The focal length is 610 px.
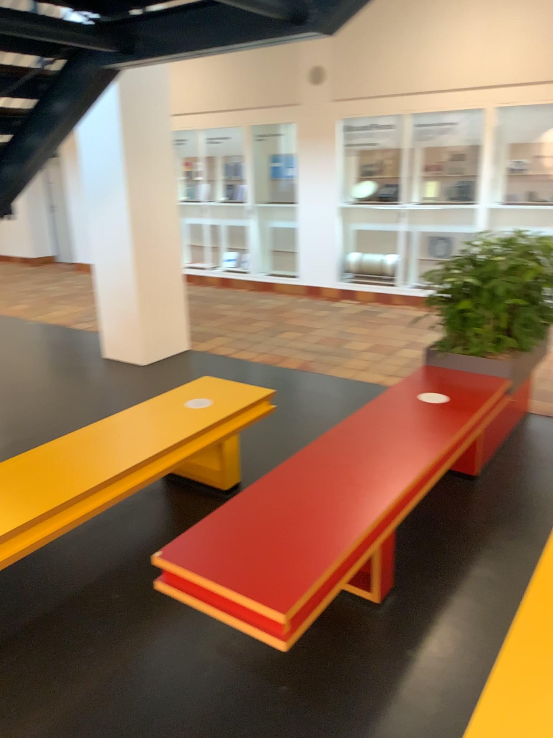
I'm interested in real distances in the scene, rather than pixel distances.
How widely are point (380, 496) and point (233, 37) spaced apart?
6.77 feet

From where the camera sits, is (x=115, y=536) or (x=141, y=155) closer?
(x=115, y=536)

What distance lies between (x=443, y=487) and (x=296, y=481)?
113 cm

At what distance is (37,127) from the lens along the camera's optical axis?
3.60 m

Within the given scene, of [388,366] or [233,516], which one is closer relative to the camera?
[233,516]

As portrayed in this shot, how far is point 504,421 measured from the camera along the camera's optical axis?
3.61 metres

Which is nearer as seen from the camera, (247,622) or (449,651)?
(247,622)

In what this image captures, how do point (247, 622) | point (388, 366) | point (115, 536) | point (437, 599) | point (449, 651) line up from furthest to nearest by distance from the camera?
1. point (388, 366)
2. point (115, 536)
3. point (437, 599)
4. point (449, 651)
5. point (247, 622)

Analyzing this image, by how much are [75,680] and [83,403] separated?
8.49 feet

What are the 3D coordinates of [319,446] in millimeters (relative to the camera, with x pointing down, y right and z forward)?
(366, 189, 2598)

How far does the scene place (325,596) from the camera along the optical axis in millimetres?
1902

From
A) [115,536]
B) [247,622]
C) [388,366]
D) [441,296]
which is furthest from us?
[388,366]

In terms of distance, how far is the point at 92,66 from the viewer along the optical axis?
3215mm

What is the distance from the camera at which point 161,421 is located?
2.91m

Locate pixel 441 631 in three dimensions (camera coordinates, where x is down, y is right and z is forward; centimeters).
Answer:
(96, 59, 217)

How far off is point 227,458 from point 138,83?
332 cm

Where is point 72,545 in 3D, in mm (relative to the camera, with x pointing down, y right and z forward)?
(814, -900, 2699)

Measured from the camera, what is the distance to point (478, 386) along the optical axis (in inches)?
126

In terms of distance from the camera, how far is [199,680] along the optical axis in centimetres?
199

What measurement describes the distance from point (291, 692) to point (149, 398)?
2.79 m

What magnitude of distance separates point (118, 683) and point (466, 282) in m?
2.68

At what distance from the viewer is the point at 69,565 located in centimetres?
257

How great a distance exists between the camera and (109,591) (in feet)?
7.91
